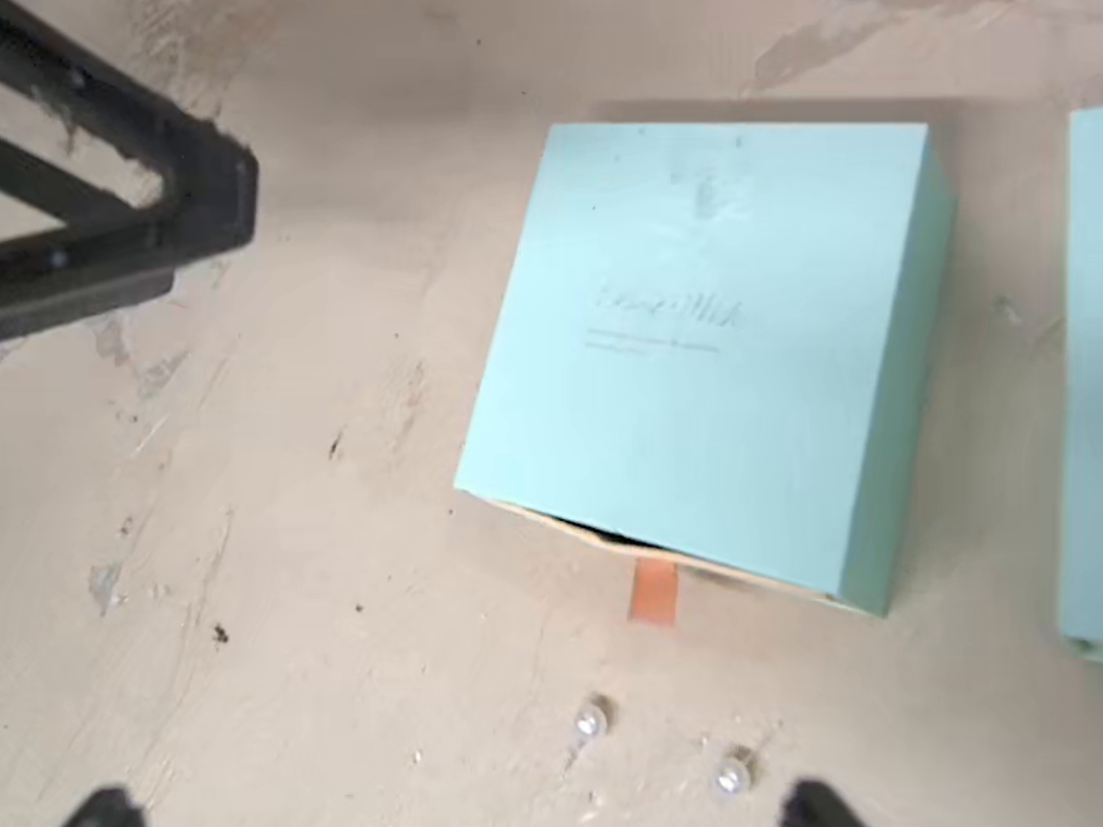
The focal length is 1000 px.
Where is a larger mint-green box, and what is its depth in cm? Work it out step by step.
Location: (711, 349)
Opposite edges: (668, 555), (777, 125)
Span in pixels = √((777 - 668)² + (555 - 125)²) = 444 px
Real span ≈ 9.5 cm
Distance = focal length × real span / span in pixels = 1000 × 9.5 / 444 = 21.4 cm
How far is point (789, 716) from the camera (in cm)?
22.0
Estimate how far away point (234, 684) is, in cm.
30.8
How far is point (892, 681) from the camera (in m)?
0.212
